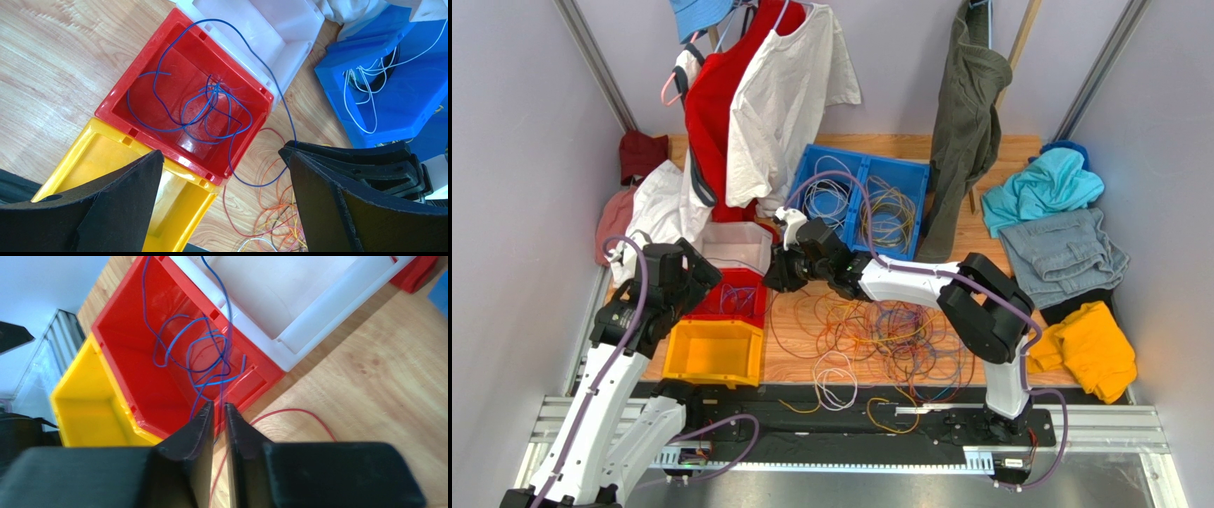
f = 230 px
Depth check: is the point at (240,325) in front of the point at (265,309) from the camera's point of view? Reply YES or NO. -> YES.
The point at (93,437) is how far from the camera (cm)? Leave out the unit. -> 29.4
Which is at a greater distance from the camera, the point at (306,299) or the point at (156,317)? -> point at (156,317)
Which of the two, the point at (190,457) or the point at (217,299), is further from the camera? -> point at (217,299)
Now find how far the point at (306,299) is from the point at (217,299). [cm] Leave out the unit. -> 9.3
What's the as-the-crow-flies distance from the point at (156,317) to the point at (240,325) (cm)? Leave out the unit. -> 15.8
